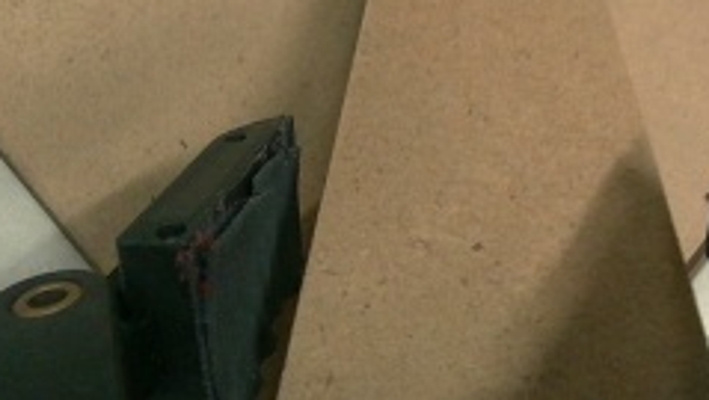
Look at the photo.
Query: please estimate depth for the brown fold-out stand at (487, 173)
In inches, please. A rough figure will do. Spell it out.
Result: three inches
Query: please estimate depth for pixel (523, 167)
In inches, please. A rough figure will do. Spell it out.
Result: three inches
Query: please estimate depth for pixel (396, 34)
In inches, please. A rough figure will do. Spell it out.
Result: four inches
Query: please estimate depth for pixel (591, 146)
In inches, please. A rough figure will do. Spell it out.
Result: four inches
Query: please estimate depth for pixel (191, 122)
In inches, please. A rough figure will do. Spell it out.
Result: five inches
Query: please estimate depth for pixel (351, 235)
In inches, please. A rough figure will do. Spell it out.
Result: three inches
Query: Depth to pixel (437, 111), please. In inches, please. A rough figure will do. Spell it out.
Result: four inches
